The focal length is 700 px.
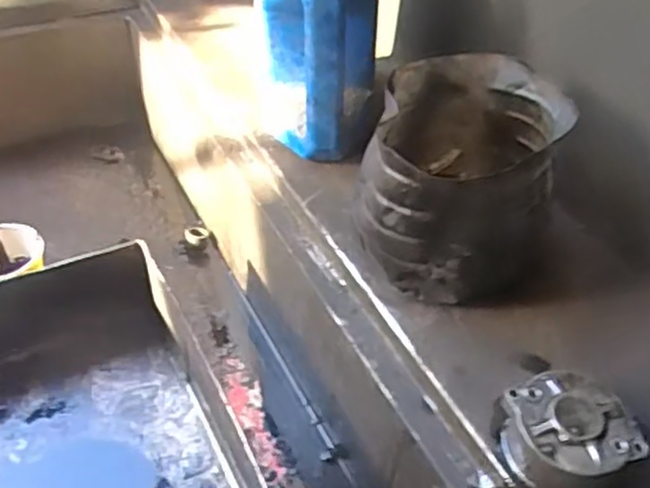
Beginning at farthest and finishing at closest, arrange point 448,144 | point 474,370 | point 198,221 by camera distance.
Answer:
point 198,221 > point 448,144 > point 474,370

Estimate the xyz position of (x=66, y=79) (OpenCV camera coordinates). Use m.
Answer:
(-0.385, -0.248, 1.034)

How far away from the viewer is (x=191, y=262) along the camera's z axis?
0.940 meters

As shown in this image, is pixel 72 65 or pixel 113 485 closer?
pixel 113 485

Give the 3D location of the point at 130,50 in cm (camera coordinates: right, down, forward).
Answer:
(-28.8, -28.9, 102.2)

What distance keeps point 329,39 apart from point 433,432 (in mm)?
350

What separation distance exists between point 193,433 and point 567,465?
0.399 m

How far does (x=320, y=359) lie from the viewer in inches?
28.52

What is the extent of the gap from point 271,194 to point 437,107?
0.211 m

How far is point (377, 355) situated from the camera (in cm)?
60.0

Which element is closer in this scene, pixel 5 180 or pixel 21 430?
pixel 21 430

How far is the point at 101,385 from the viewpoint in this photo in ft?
2.499

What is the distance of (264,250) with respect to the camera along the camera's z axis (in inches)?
30.58

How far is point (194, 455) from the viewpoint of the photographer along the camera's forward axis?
0.716 meters

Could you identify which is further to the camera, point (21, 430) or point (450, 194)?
point (21, 430)

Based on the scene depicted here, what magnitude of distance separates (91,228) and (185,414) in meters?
0.330

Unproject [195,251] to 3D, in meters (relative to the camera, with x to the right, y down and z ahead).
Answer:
(-0.173, 0.008, 0.934)

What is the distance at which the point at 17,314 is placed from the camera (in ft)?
2.476

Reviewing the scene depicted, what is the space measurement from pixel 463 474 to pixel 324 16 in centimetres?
39.1

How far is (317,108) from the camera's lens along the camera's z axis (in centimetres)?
66.8

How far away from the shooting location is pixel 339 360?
26.27 inches

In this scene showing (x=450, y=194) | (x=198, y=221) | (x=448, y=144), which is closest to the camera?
(x=450, y=194)

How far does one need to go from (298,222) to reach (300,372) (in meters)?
0.179
